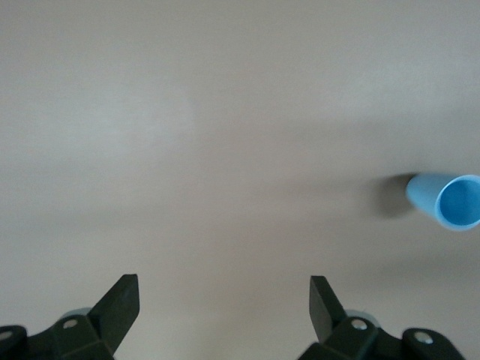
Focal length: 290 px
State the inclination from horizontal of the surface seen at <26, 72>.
about 0°

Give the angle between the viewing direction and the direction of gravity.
about 10°

